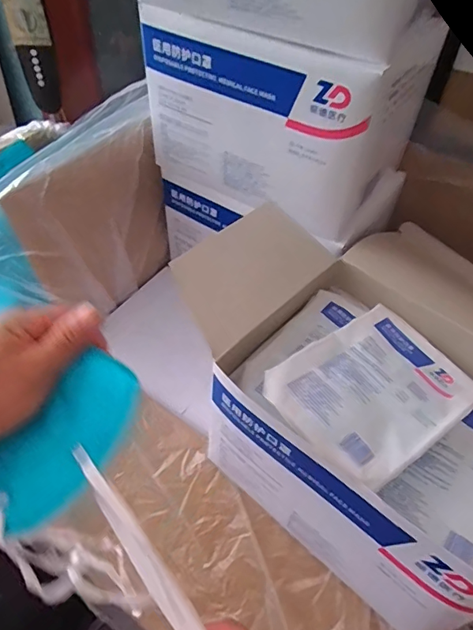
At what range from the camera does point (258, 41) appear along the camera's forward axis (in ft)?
1.345

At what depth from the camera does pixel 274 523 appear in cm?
48.0

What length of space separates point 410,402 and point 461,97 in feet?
1.245

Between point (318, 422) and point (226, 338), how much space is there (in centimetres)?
10.2

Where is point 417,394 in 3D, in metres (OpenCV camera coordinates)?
(0.159, 0.070, 0.402)

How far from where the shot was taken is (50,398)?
0.276m

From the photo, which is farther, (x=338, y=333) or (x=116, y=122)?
(x=116, y=122)

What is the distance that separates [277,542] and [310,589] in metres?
0.052

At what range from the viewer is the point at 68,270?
0.543 metres

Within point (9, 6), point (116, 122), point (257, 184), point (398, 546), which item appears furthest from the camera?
point (9, 6)

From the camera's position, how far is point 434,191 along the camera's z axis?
0.605m

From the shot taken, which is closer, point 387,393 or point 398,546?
point 398,546

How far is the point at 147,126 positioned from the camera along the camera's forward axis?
56.4cm

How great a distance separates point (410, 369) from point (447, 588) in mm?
176

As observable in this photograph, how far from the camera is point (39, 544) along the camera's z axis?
0.949ft

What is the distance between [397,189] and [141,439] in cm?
45.5

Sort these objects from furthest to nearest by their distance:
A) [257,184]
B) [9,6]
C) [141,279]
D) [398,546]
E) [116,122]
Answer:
[9,6] > [141,279] > [116,122] > [257,184] > [398,546]

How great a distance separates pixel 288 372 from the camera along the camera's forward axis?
0.395m

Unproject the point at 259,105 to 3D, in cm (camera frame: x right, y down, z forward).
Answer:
(2.2, -20.5, 44.6)

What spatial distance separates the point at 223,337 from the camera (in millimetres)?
394

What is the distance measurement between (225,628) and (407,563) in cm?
15.1

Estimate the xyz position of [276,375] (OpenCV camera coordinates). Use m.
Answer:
(0.034, 0.052, 0.393)
